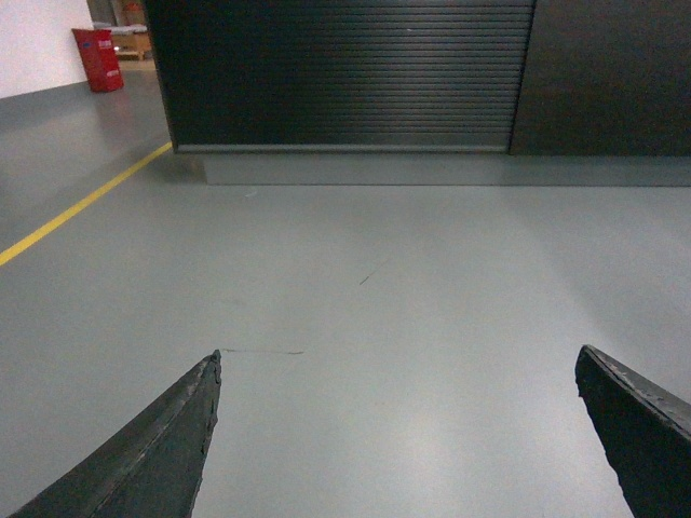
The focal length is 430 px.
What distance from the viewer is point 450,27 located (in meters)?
1.478

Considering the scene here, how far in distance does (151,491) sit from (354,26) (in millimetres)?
1665

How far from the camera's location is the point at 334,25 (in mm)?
1493

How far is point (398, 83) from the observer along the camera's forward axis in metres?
1.582

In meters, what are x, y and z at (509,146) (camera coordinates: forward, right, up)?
(1.675, 0.588, 0.465)

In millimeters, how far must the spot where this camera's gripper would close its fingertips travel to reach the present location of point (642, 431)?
49

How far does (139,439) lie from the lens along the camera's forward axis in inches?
2.87

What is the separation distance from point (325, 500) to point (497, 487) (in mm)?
274

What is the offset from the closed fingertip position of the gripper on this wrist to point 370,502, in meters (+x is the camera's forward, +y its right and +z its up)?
(0.577, 0.013, -0.348)

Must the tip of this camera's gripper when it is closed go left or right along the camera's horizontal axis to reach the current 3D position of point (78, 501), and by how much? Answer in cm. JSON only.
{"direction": "left", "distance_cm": 4.9}

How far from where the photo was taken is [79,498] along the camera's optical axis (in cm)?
6.3

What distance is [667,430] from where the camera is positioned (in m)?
0.073

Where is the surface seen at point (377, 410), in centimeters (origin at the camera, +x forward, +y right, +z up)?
(82.6, 4.0, -27.5)

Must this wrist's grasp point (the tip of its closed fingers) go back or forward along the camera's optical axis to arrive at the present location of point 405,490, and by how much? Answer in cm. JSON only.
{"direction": "forward", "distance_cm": 59.3}

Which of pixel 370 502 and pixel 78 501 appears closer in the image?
pixel 78 501

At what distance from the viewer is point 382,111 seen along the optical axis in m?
1.637

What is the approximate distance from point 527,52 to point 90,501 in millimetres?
1747

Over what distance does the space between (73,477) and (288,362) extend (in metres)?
0.896

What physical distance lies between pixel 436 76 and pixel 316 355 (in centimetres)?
113.8

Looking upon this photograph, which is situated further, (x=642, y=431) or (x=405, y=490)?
(x=405, y=490)

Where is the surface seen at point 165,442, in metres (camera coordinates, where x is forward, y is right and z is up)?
(0.075, -0.033, -0.031)

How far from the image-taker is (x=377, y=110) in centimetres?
163.6

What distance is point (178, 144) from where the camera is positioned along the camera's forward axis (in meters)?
1.727

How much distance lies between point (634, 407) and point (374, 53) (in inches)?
65.18
